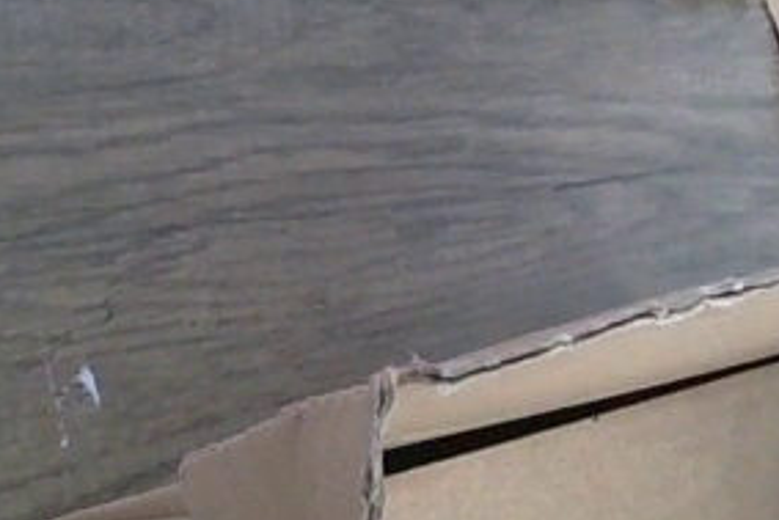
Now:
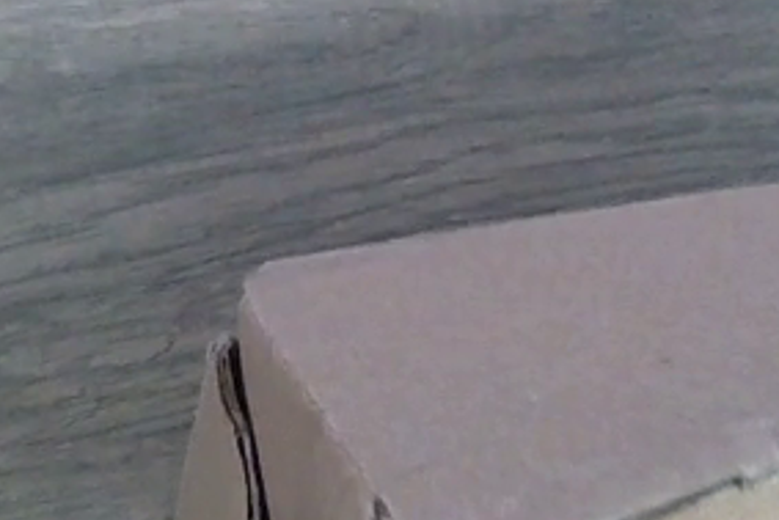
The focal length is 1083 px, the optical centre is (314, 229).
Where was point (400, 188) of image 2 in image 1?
[186, 182]
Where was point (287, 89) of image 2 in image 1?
[82, 71]
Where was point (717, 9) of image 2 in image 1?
[483, 37]
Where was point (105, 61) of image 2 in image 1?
out of view
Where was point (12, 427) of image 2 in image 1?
out of view
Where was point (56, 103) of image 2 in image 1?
out of view
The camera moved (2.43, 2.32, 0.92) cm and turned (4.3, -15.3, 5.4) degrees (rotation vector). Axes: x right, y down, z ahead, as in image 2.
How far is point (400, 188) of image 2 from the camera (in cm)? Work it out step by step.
In image 1: (186, 182)
Lens distortion: small
Corrected for the turn = (186, 182) rotated by (-4.3, 15.3, -5.4) degrees = (477, 262)
Disparity in x = 477 - 400 = 77 px
Pixels from centre = 477 - 314 = 163 px
Depth = (focal length * move right - pixels from centre * move ahead) / disparity = (1083 * 2.43 - 163 * 0.92) / 77 = (2631.69 - 149.96) / 77 = 2481.73 / 77 = 32.2 cm
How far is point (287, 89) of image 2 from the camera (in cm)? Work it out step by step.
In image 1: (82, 71)
Lens distortion: small
Corrected for the turn = (82, 71) rotated by (-4.3, 15.3, -5.4) degrees = (365, 165)
Disparity in x = 365 - 287 = 78 px
Pixels from centre = 365 - 314 = 51 px
Depth = (focal length * move right - pixels from centre * move ahead) / disparity = (1083 * 2.43 - 51 * 0.92) / 78 = (2631.69 - 46.92) / 78 = 2584.77 / 78 = 33.1 cm
